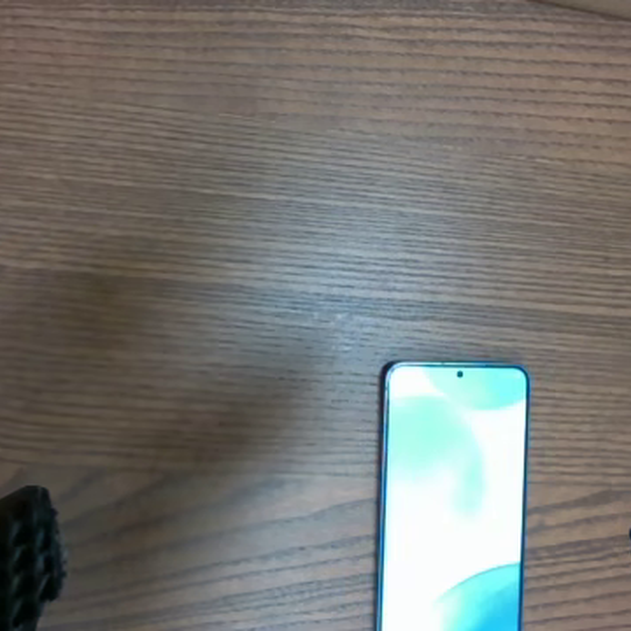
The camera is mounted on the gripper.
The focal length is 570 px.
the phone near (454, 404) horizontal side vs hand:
Right
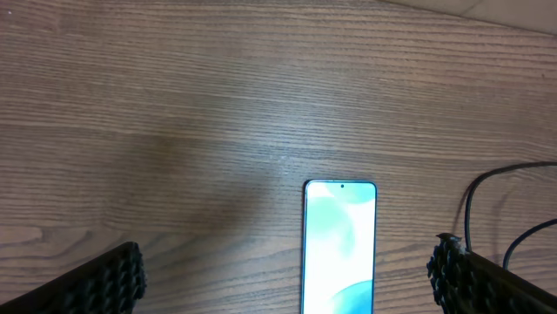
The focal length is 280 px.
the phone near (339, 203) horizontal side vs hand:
Right
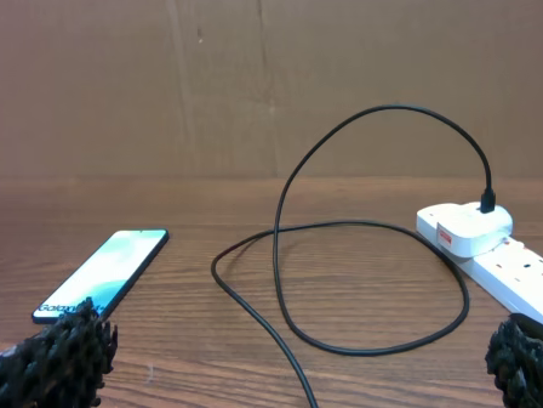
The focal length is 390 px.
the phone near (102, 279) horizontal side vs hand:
Left
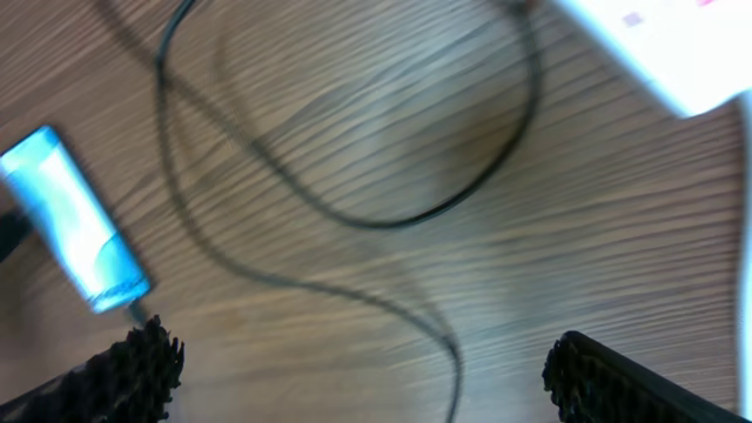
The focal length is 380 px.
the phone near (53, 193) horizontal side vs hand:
Left
